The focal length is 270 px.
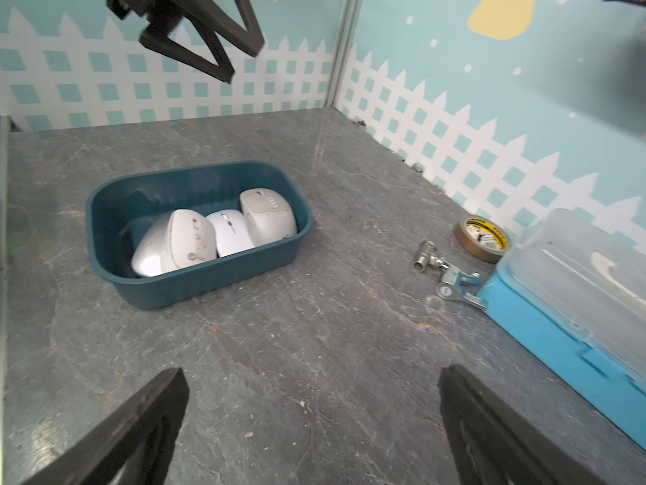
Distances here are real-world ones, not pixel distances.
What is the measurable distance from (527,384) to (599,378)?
7.6 centimetres

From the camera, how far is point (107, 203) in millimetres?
318

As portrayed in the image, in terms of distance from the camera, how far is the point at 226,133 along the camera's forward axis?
1.914 ft

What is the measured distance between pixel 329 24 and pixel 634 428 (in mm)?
901

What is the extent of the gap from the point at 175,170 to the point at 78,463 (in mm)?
365

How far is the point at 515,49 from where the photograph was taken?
0.497m

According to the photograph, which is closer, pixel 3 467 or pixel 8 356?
pixel 3 467

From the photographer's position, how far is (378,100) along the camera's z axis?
74.2 centimetres

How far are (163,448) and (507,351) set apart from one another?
0.428 meters

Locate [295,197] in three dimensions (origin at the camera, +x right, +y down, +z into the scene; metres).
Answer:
(-0.043, -0.065, 0.404)

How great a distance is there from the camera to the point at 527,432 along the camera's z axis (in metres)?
0.064

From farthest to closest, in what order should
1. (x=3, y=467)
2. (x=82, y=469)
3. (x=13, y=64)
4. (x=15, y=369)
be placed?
(x=13, y=64) → (x=15, y=369) → (x=3, y=467) → (x=82, y=469)

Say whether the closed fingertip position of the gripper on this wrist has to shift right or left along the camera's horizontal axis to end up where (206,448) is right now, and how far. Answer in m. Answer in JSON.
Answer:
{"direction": "left", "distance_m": 0.098}

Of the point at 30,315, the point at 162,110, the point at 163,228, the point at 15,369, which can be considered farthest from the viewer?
the point at 162,110

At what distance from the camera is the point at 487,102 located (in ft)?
1.815

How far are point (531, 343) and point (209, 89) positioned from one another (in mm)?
770

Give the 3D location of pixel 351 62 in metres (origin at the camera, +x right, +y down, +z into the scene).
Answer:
(0.080, -0.485, 0.774)

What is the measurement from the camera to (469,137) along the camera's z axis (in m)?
0.595

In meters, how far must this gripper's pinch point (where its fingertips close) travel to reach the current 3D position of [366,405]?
0.227

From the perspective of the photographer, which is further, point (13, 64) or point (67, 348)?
point (13, 64)

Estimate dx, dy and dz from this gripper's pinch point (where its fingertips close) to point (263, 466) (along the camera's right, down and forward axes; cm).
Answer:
(-4.9, 13.1, 14.0)

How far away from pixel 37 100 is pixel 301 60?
57.6 centimetres

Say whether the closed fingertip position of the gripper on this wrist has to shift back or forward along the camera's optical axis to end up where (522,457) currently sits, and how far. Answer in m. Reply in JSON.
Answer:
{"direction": "back", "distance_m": 0.035}

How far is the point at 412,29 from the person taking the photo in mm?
622

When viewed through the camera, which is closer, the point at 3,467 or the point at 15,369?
the point at 3,467

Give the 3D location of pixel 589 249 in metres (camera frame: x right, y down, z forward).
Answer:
(0.336, 0.008, 0.357)

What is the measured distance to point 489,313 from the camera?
0.407 meters
